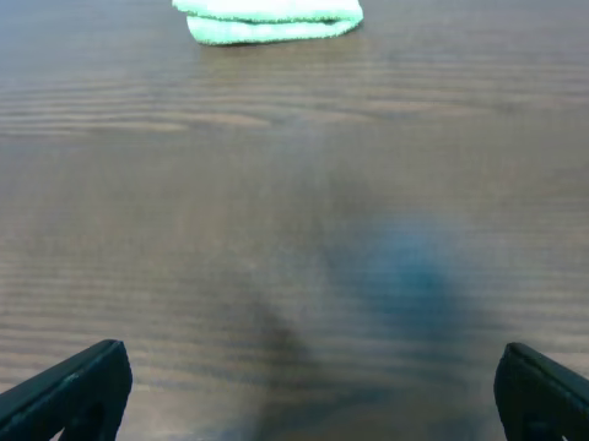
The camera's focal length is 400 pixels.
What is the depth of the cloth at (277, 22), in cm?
33.7
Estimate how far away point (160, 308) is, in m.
0.212
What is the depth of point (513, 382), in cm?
8.7
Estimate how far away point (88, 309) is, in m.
0.215
